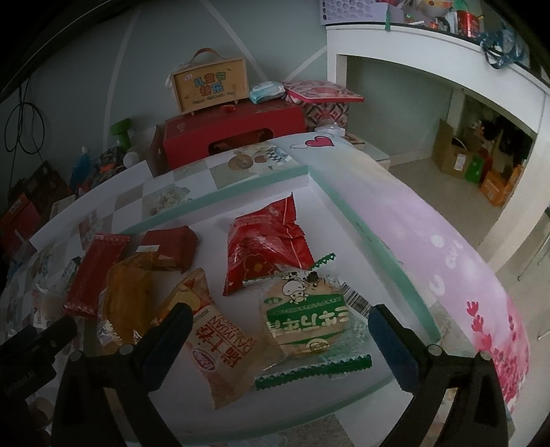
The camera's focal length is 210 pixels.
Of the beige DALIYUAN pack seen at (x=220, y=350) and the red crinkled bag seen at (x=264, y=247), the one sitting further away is the red crinkled bag.
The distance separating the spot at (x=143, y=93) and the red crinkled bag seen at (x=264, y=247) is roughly 64.4 cm.
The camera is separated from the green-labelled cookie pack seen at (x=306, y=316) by 10.9 cm.
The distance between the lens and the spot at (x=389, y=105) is 78.3 cm.
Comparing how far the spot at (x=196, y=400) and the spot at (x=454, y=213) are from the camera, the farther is the spot at (x=454, y=213).
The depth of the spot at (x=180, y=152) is 38.2 cm.
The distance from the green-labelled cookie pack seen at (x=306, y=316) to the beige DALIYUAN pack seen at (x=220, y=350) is 5.4 cm.
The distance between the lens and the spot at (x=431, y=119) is 94.6 cm.
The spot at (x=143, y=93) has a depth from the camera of 41.2 cm.
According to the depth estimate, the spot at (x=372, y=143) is 92.8 cm from the camera.
